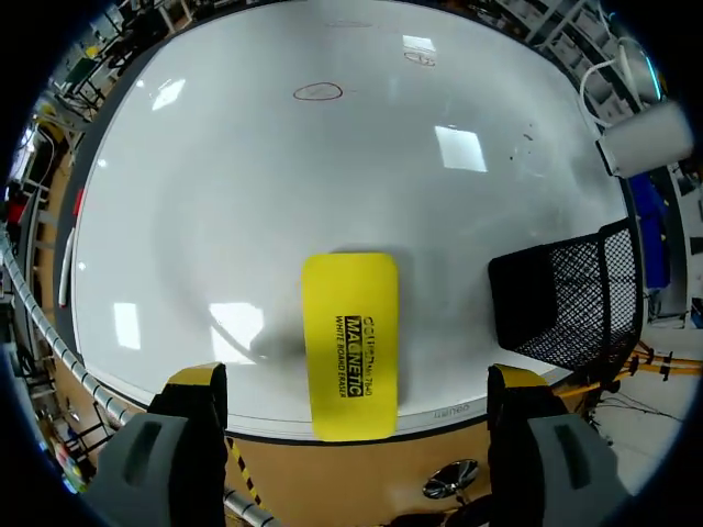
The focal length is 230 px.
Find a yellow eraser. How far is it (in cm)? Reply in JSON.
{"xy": [349, 290], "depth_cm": 11.6}
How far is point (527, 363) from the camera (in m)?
0.147
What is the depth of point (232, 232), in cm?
14.0
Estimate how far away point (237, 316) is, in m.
0.136
